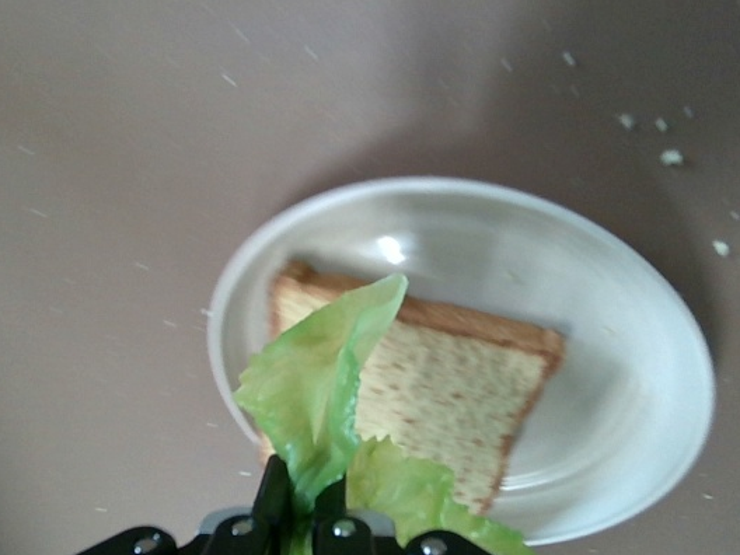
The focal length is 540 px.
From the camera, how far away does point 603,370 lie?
21.6cm

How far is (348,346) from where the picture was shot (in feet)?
0.51

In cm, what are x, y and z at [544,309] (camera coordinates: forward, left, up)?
(21.0, -6.7, -1.2)

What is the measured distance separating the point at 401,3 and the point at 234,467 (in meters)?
0.28

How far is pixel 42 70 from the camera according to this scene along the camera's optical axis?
0.21 m

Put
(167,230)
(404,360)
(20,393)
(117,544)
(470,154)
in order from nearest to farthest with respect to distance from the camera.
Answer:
1. (117,544)
2. (470,154)
3. (404,360)
4. (167,230)
5. (20,393)

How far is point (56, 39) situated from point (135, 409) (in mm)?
213

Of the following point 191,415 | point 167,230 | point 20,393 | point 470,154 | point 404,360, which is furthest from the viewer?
point 20,393

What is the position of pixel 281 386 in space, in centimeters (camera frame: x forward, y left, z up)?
(15.4, 2.6, -3.1)

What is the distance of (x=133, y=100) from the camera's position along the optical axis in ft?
0.68

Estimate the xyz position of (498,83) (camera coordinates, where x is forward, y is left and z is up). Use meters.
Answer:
(0.174, -0.040, 0.061)

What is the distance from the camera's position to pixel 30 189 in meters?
0.25

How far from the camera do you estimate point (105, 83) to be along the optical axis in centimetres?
20.6

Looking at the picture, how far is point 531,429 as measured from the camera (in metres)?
0.24

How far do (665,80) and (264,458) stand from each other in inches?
10.09

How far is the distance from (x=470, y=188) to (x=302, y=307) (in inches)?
3.25

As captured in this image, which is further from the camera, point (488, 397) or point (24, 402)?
point (24, 402)

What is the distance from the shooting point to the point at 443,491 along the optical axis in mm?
164

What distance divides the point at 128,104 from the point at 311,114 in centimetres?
7.6

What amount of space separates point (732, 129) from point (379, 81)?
10.8cm

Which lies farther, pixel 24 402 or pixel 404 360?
pixel 24 402

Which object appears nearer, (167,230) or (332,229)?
(332,229)

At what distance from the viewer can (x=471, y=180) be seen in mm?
193
